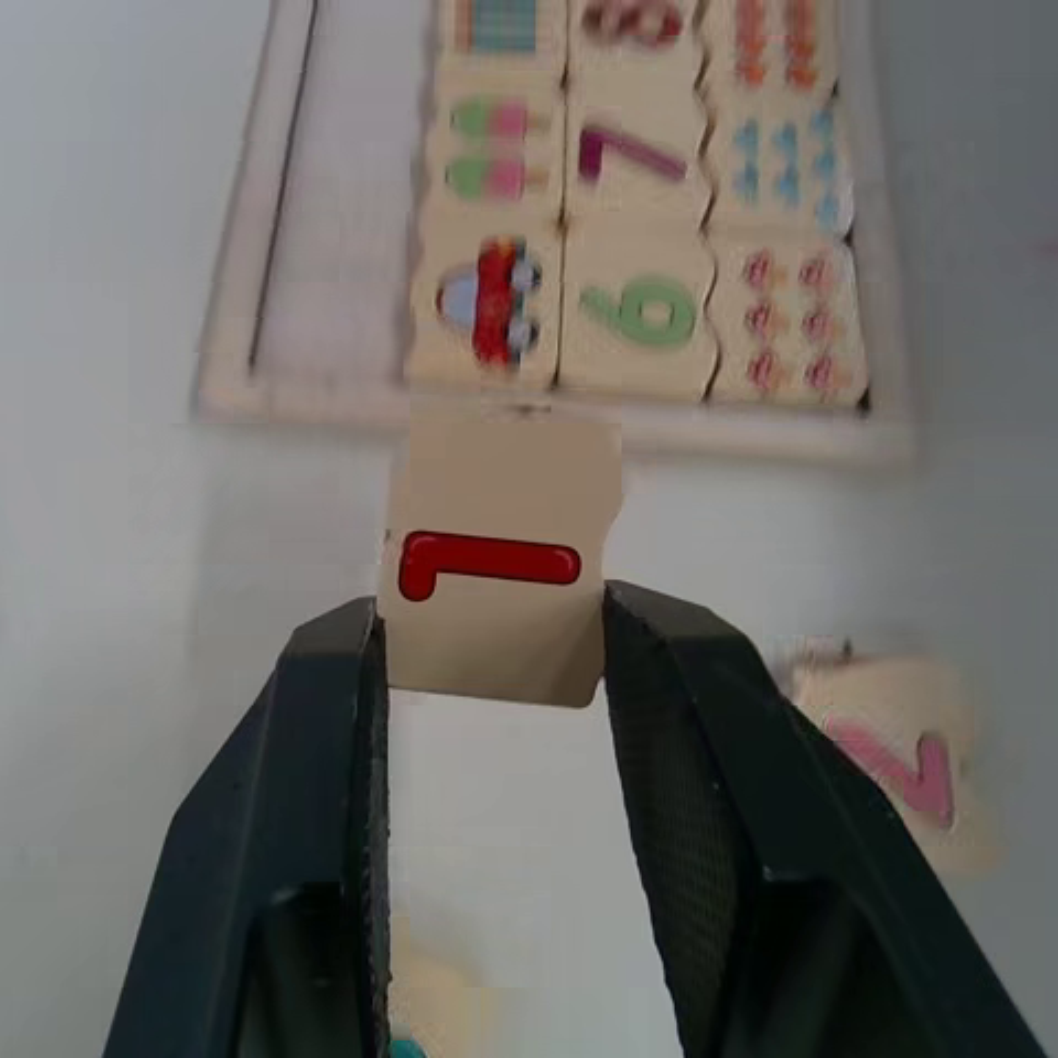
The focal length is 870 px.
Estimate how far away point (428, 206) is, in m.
0.17
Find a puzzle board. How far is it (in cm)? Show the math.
Location: (382, 153)
Opposite edges: (225, 232), (891, 232)
Size in the image = 891 − 225 = 666 px
Physical size ≈ 13.2 cm
Depth = focal length × physical size / size in the image = 870 × 13.2 / 666 = 17.2 cm
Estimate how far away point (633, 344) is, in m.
0.16
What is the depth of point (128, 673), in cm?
14.1
